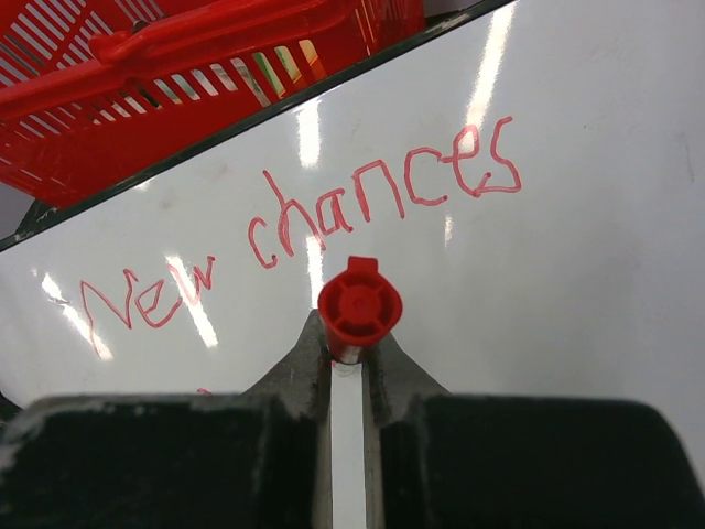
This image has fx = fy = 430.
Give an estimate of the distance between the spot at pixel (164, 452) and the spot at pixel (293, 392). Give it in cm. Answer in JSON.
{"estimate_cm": 4.7}

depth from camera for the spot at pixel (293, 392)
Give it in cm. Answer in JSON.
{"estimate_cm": 7.9}

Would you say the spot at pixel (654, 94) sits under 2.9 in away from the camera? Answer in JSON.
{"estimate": false}

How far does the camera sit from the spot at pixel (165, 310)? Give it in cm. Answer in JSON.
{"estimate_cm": 23.1}

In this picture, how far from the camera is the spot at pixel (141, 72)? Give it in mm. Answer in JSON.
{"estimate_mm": 255}

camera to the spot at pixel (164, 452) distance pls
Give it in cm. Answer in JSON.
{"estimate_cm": 3.3}

